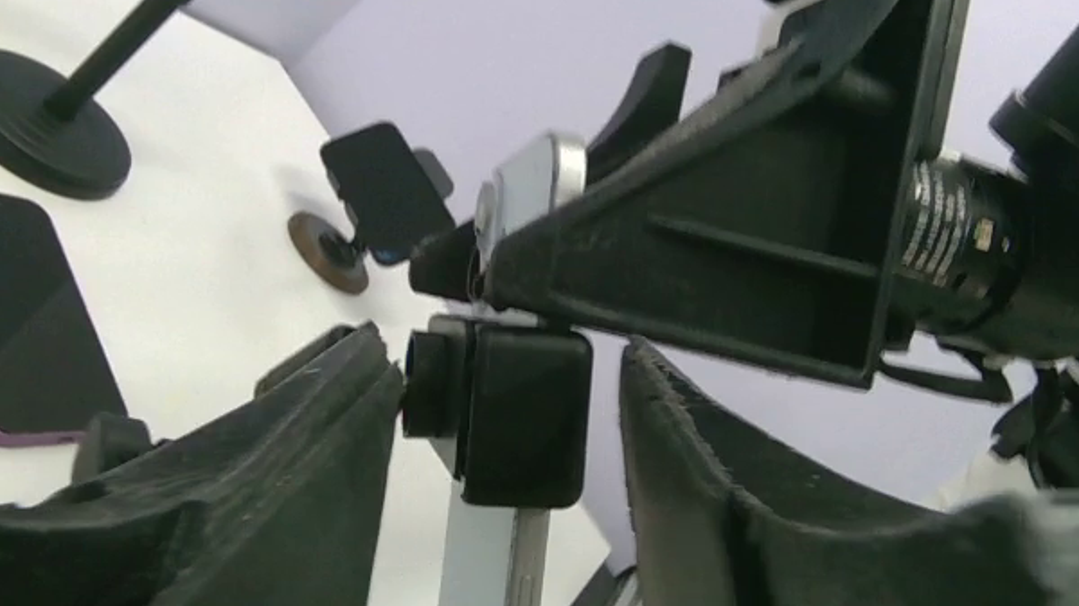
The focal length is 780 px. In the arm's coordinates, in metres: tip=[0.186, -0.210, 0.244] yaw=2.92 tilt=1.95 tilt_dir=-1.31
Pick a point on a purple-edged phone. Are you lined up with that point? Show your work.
Purple-edged phone: pixel (17, 326)
Spot straight below the gripper: (502, 346)
Gap right in the image ≈ -0.101 m
Gap up in the image ≈ 0.197 m
Image right, in the arm's axes = (cos(yaw), sin(yaw)) = (cos(2.92), sin(2.92)) = (-0.976, 0.220)
Image up, in the arm's axes = (-sin(yaw), cos(yaw)) = (-0.220, -0.976)
Move = gap right × image right + gap up × image up = -0.101 × (-0.976, 0.220) + 0.197 × (-0.220, -0.976) = (0.055, -0.214) m
Target = tip + move = (0.186, -0.210) + (0.055, -0.214) = (0.241, -0.424) m
Distance to move = √(0.055² + (-0.214)²) = 0.221 m
Lined up (within 0.02 m)? 0.221 ≥ 0.02, so no
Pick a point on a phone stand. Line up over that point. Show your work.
Phone stand: pixel (27, 114)
Spot straight below the gripper: (502, 346)
Gap right in the image ≈ -0.205 m
Gap up in the image ≈ 0.325 m
Image right, in the arm's axes = (cos(yaw), sin(yaw)) = (cos(2.92), sin(2.92)) = (-0.976, 0.220)
Image up, in the arm's axes = (-sin(yaw), cos(yaw)) = (-0.220, -0.976)
Move = gap right × image right + gap up × image up = -0.205 × (-0.976, 0.220) + 0.325 × (-0.220, -0.976) = (0.129, -0.362) m
Target = tip + move = (0.186, -0.210) + (0.129, -0.362) = (0.315, -0.572) m
Distance to move = √(0.129² + (-0.362)²) = 0.384 m
Already lined up (within 0.02 m)? 0.384 ≥ 0.02, so no
